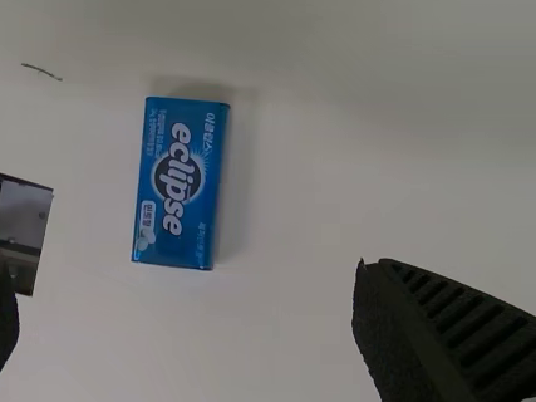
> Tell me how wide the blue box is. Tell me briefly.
About 0.036 m.
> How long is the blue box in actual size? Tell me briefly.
Approximately 0.075 m.
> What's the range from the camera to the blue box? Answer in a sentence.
I'd estimate 0.221 m.
